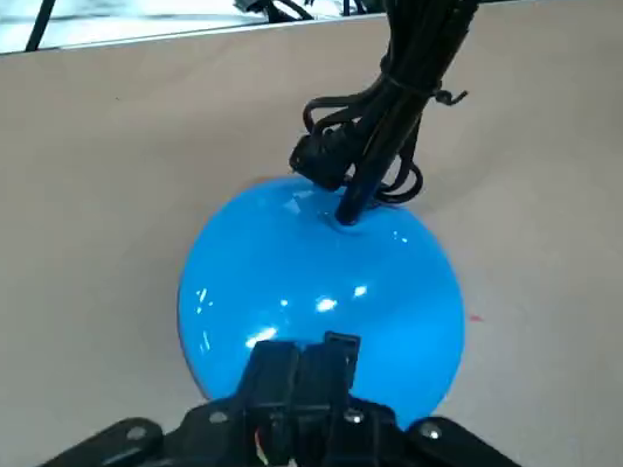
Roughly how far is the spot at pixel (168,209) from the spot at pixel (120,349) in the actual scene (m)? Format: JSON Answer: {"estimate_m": 0.072}
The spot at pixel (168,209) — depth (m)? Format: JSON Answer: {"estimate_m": 0.232}
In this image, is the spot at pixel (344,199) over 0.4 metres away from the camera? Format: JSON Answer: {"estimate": false}
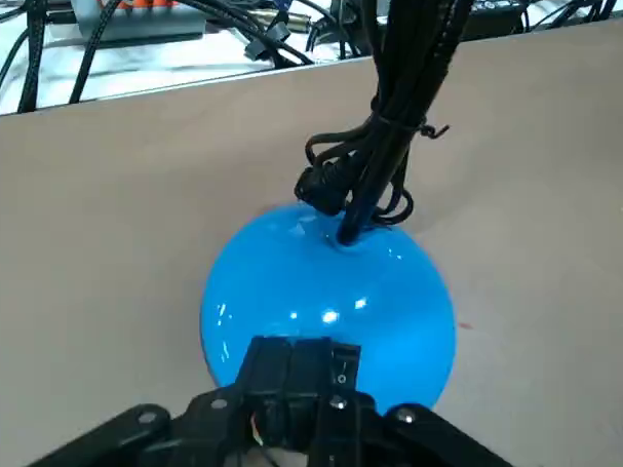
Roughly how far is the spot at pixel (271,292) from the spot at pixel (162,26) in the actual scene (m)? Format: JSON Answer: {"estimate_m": 0.241}
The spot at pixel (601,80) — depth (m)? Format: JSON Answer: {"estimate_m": 0.396}
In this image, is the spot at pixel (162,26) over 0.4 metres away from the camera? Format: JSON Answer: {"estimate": false}
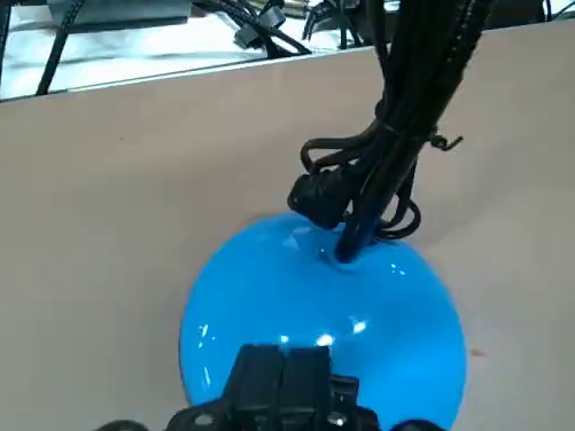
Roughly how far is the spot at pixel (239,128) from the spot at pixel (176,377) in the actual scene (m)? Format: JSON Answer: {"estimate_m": 0.155}
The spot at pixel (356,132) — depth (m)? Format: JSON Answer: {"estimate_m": 0.298}
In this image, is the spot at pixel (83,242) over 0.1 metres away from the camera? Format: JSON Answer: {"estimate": true}
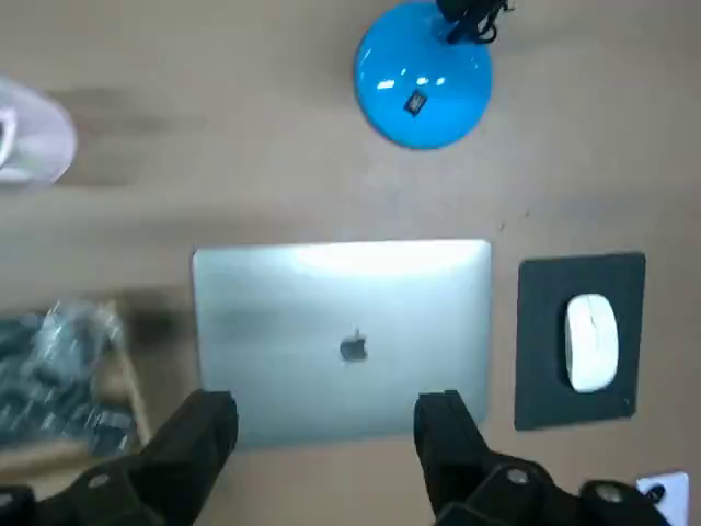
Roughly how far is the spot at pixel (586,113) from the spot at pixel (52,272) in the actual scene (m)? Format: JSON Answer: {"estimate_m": 0.561}
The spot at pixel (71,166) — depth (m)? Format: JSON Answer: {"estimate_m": 0.378}
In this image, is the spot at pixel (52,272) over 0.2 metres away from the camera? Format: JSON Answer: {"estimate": true}
